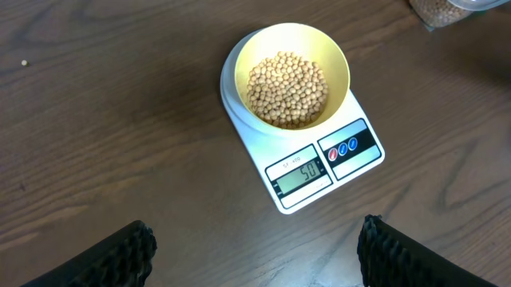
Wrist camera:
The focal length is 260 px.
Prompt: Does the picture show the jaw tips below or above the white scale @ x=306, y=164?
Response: below

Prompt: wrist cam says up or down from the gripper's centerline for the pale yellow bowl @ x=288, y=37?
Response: up

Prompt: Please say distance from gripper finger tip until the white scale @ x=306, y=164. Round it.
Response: approx. 9 in

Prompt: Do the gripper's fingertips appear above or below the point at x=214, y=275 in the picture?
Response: above

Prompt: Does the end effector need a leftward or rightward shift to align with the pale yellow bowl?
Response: right

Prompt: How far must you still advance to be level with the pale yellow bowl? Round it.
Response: approx. 10 in

